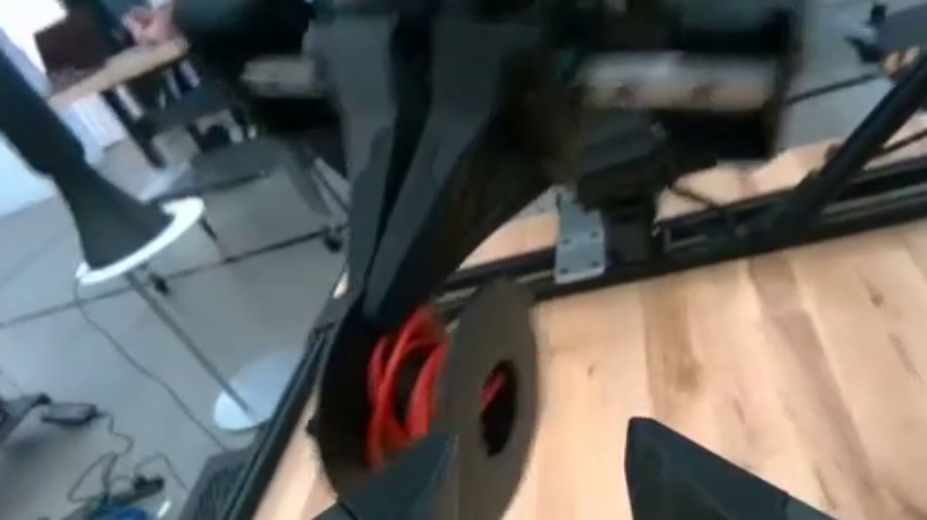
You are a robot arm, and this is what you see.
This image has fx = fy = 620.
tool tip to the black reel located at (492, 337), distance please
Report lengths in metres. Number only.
0.05

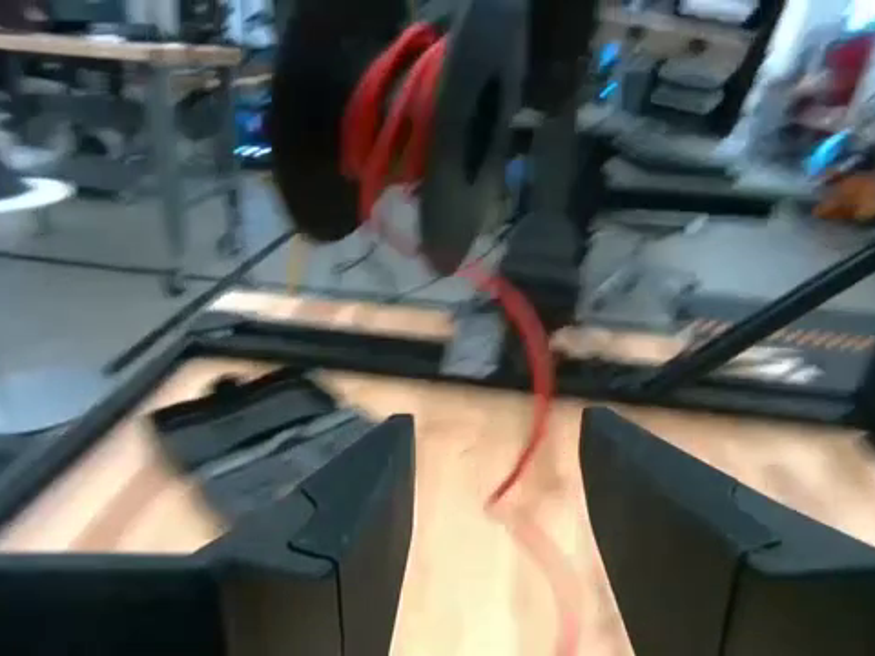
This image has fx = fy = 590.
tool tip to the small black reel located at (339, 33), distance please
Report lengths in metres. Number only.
0.08

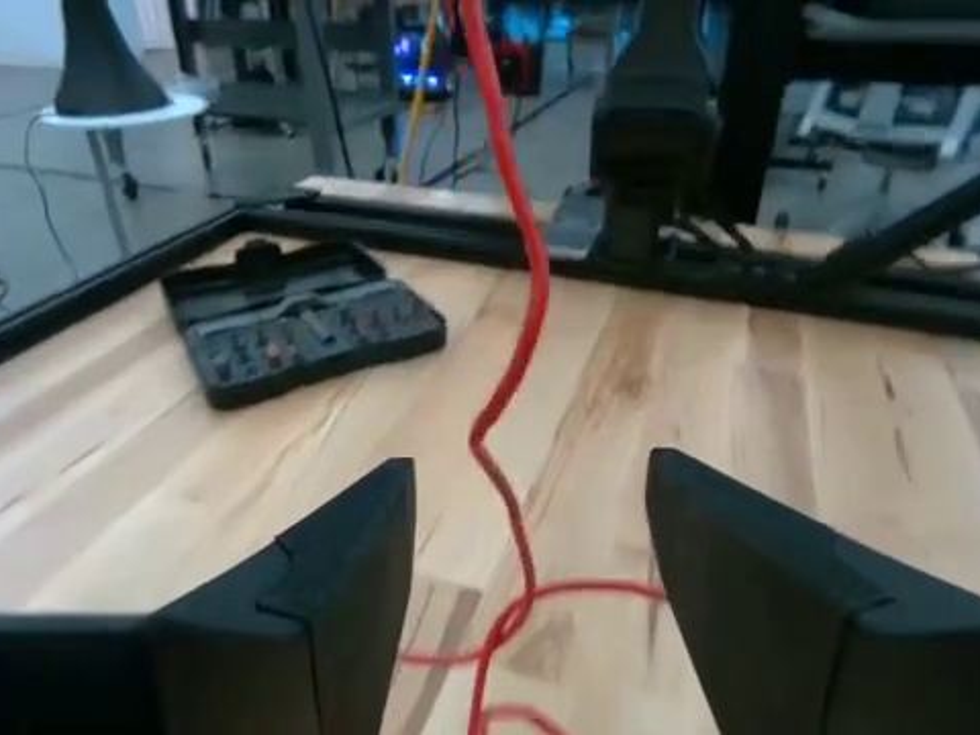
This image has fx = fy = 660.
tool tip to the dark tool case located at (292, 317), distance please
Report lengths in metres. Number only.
0.36

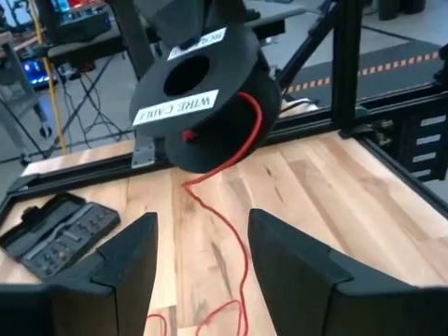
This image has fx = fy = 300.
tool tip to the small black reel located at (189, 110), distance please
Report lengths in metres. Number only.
0.05

